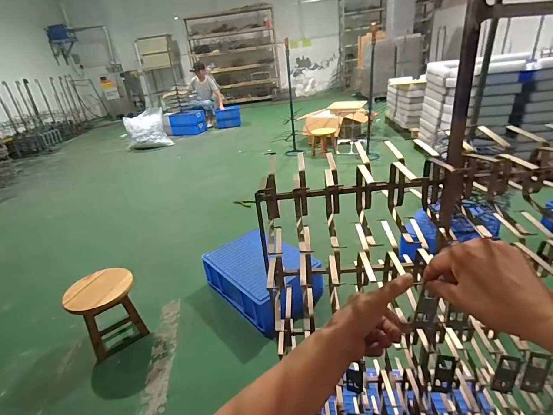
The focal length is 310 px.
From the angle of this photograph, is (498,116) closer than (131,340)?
No

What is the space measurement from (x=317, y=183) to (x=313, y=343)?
2360mm

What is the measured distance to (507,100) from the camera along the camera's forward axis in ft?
6.30

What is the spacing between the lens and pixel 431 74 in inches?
95.74

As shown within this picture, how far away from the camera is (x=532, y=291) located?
0.29 meters

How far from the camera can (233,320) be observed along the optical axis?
1570mm

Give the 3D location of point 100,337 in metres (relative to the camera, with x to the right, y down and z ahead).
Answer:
(-0.704, 0.520, 1.229)

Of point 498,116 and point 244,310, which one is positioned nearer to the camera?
point 244,310

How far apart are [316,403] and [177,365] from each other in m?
0.96

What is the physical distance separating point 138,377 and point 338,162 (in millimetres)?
2215

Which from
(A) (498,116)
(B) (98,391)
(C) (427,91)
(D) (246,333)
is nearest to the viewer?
(B) (98,391)

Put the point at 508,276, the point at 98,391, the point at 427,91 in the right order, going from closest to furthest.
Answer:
1. the point at 508,276
2. the point at 98,391
3. the point at 427,91

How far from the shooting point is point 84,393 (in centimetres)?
108.7

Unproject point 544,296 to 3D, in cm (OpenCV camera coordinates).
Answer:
(24.2, 8.0, 28.7)

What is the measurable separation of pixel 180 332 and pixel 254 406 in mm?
1043

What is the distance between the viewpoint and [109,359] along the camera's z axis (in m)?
1.16

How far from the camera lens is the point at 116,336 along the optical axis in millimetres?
1304

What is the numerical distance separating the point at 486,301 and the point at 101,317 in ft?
4.46

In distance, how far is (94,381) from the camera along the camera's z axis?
43.70 inches

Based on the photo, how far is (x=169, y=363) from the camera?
44.51 inches

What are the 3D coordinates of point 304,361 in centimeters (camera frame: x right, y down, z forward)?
(2.9, 16.3, 33.0)

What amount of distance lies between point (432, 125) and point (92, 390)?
2.70m

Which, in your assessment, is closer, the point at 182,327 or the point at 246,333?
the point at 182,327
